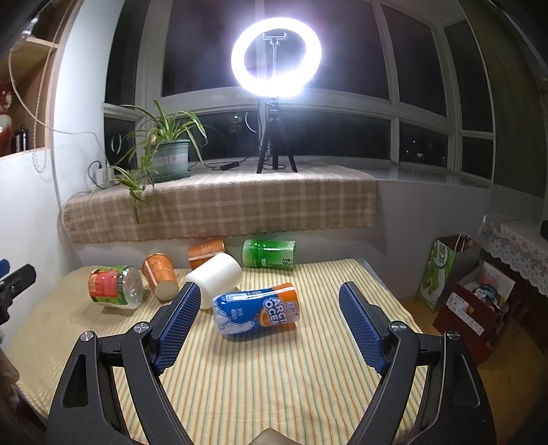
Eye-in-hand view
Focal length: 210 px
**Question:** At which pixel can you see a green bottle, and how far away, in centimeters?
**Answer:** (269,253), 44.0 cm

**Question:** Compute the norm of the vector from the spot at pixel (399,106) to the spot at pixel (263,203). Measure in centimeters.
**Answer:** approx. 130.2 cm

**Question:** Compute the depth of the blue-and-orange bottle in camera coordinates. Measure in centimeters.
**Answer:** approx. 27.1 cm

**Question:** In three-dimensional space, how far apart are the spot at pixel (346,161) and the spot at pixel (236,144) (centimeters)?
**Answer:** approx. 66.2 cm

